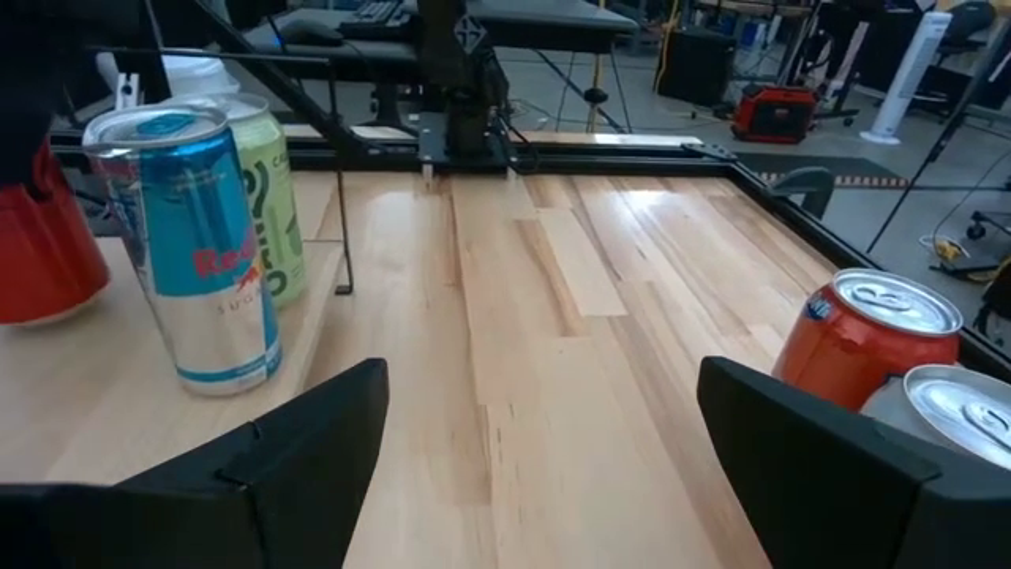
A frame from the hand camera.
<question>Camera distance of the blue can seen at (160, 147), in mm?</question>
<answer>Somewhere near 195 mm.</answer>
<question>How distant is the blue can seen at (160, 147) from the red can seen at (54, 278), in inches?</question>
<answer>6.2 in or so.</answer>
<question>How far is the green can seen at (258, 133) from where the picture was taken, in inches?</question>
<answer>10.5 in from the camera.</answer>
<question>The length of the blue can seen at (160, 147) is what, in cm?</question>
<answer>Roughly 13.9 cm at its longest.</answer>
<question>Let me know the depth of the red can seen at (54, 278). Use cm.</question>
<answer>The red can seen at (54, 278) sits about 28.5 cm away.</answer>
